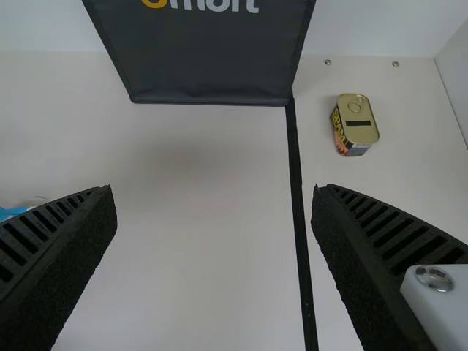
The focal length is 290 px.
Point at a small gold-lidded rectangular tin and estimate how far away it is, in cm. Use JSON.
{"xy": [353, 122], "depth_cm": 46.5}
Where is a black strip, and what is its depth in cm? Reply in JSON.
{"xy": [309, 325], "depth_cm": 38.2}
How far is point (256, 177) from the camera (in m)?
0.471
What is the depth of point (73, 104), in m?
0.524
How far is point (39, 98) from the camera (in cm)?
52.8
